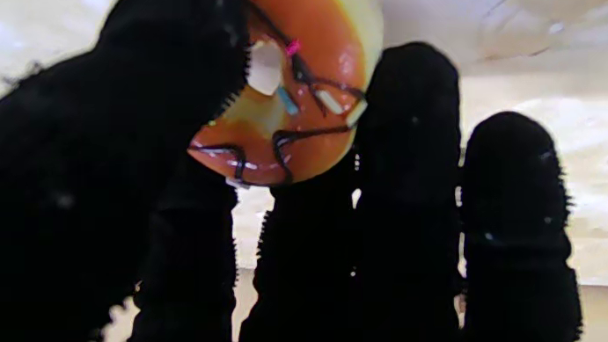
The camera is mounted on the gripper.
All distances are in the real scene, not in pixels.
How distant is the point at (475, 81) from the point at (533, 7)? 3.0 centimeters.
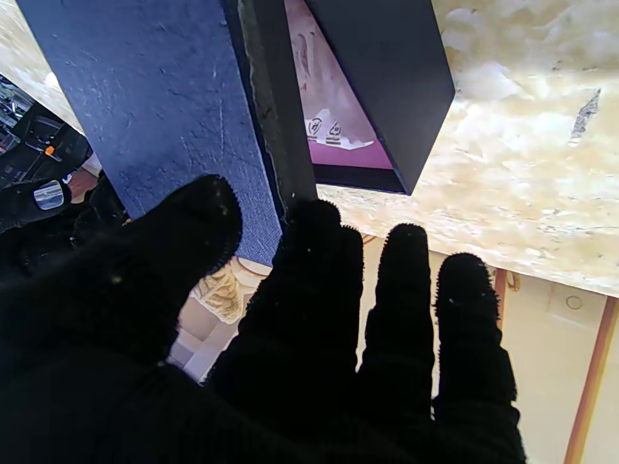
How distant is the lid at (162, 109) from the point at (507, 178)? 24.1 centimeters.
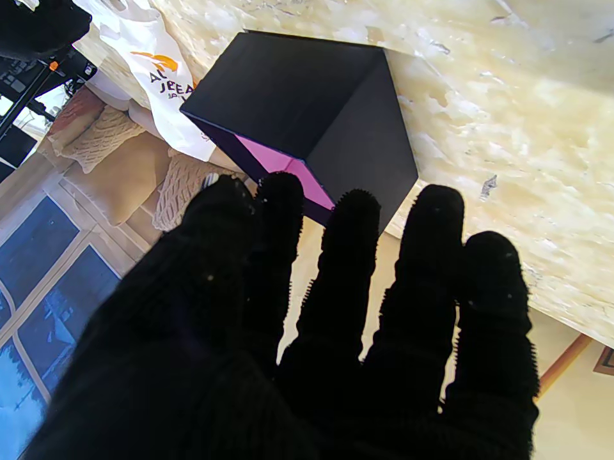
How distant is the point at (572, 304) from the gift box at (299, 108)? 30.9 centimeters.
